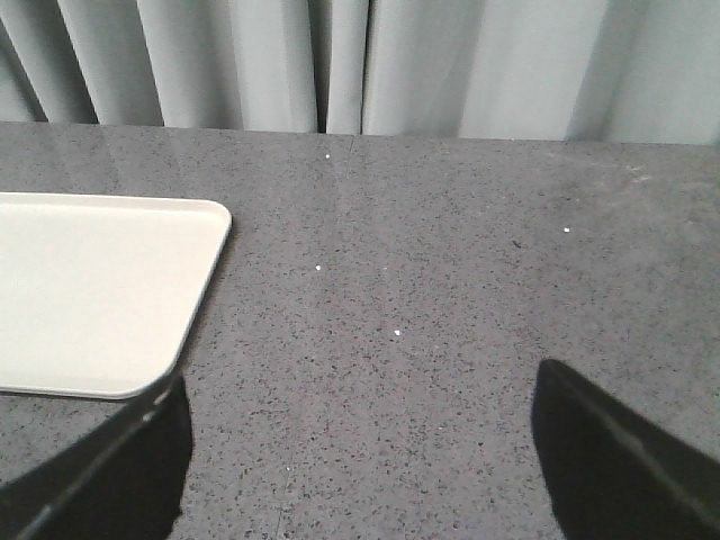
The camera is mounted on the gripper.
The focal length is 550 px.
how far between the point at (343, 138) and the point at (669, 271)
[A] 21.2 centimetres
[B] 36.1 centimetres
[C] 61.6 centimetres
B

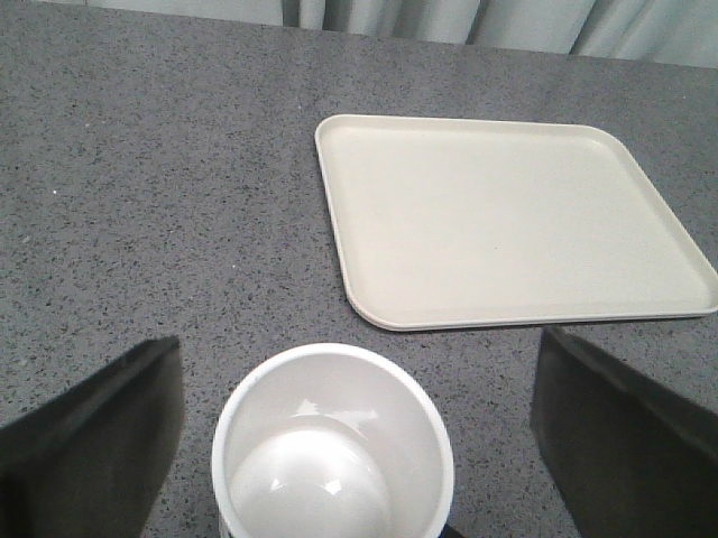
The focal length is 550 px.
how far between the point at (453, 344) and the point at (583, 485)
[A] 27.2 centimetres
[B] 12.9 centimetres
A

